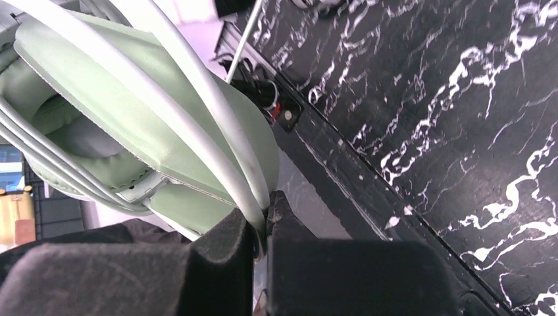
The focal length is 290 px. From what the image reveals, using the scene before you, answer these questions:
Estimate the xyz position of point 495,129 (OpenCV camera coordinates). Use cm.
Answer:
(26.7, -3.9, 34.8)

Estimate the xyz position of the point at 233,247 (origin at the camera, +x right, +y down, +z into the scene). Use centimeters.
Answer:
(-1.2, 2.2, 7.3)

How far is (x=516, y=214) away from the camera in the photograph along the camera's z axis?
13.26 inches

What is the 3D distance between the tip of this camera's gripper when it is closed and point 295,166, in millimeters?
472

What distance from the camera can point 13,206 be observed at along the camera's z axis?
2.050 meters

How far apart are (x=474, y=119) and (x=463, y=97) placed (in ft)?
0.106

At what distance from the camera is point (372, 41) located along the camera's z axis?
1.538 ft

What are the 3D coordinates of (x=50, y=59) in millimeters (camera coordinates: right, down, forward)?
(-79, -35, 97)

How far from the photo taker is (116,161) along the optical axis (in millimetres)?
171

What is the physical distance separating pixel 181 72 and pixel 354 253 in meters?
0.092

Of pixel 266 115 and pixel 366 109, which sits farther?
pixel 266 115

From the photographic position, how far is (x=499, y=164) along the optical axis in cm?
34.8

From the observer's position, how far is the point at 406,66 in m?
0.429

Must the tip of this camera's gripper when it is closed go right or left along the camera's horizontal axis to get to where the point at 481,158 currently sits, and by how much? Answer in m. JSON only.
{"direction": "right", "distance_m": 0.266}

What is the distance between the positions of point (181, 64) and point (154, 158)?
3.5 cm

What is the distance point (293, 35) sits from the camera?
607mm

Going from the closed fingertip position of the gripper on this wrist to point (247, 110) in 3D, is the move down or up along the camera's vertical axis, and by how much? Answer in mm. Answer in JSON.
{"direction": "up", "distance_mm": 40}

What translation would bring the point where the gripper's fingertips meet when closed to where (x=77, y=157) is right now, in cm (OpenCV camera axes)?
(-10.6, -2.0, 1.0)

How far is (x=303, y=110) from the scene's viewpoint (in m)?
0.595

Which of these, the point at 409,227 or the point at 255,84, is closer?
the point at 409,227

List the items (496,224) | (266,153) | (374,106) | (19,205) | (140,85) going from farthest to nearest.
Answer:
(19,205)
(374,106)
(496,224)
(266,153)
(140,85)

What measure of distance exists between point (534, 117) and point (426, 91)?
129 millimetres

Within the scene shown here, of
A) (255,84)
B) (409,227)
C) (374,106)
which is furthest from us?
(255,84)

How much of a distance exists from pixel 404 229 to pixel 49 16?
471 millimetres

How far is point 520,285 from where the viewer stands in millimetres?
337

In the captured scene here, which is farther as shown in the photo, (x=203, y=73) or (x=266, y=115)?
(x=266, y=115)

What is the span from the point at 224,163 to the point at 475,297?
428 millimetres
